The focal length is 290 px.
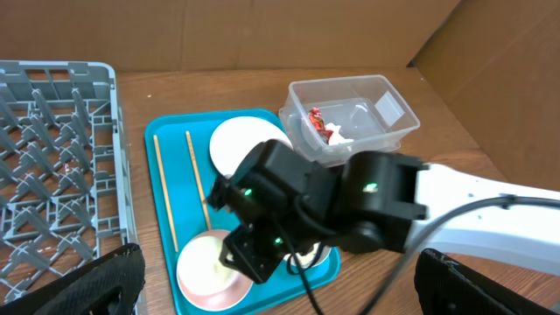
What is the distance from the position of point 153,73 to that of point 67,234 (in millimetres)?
402

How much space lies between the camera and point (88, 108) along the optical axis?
0.552m

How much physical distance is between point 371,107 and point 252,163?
0.647m

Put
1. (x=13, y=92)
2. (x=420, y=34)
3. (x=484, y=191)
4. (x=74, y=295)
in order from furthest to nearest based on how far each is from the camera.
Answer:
(x=420, y=34)
(x=13, y=92)
(x=484, y=191)
(x=74, y=295)

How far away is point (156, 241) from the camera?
474mm

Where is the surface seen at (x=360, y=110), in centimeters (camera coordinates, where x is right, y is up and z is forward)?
(23.3, 13.9, 82.7)

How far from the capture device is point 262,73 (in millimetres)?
791

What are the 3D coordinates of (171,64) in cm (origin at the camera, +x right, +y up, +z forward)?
(-26.0, 22.5, 67.6)

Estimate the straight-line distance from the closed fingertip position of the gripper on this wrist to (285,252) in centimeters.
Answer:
24.0

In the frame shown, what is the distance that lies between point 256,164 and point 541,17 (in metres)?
0.909

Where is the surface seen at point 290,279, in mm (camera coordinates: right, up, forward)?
(18, -217, 508)

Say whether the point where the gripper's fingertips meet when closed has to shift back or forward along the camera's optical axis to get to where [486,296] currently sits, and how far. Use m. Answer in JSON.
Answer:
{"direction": "back", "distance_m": 0.031}

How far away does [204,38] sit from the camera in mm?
650

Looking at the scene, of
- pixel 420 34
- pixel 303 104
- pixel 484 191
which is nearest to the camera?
pixel 484 191

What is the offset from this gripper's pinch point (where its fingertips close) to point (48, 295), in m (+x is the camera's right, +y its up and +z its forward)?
(-0.049, 0.004, -0.035)

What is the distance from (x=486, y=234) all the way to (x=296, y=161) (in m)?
0.162

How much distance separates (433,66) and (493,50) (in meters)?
0.194

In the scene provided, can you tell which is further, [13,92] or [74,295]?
[13,92]

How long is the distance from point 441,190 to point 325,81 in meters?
0.512

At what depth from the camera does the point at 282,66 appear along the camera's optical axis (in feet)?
2.700

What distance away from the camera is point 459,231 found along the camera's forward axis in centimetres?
21.3

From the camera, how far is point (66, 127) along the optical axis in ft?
1.646

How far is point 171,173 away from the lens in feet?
1.788

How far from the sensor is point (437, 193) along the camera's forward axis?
0.226 meters

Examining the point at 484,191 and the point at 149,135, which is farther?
the point at 149,135

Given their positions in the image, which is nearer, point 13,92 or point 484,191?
point 484,191

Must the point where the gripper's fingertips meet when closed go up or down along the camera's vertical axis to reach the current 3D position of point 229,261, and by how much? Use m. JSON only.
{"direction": "down", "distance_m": 0.093}
